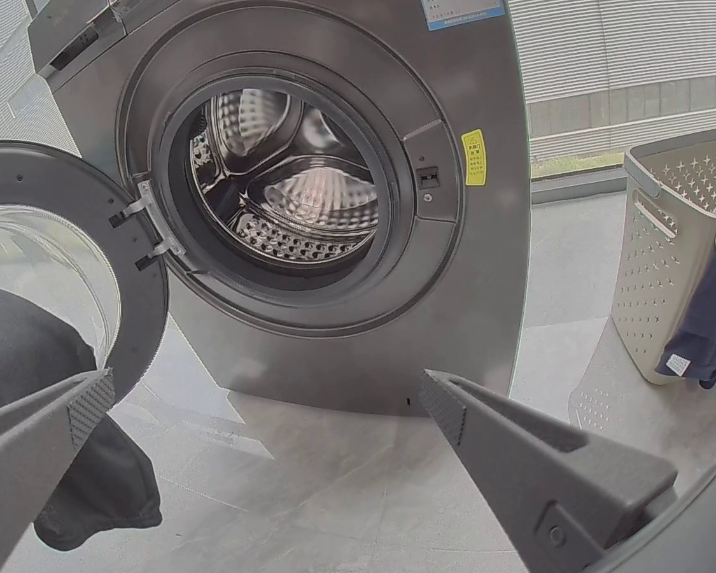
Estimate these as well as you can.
Looking at the spot at pixel (187, 53) and the spot at pixel (433, 326), what sits nearer the lens is the spot at pixel (187, 53).
As the crow flies, the spot at pixel (439, 318) to the spot at pixel (433, 326) is 0.8 inches.
Straight-line distance, the spot at pixel (327, 313) to the spot at pixel (187, 53): 15.1 inches.
Along the camera's viewing axis, the spot at pixel (506, 59) is 9.2 inches out.
The spot at pixel (327, 313) lies at roughly 19.1 inches from the camera.
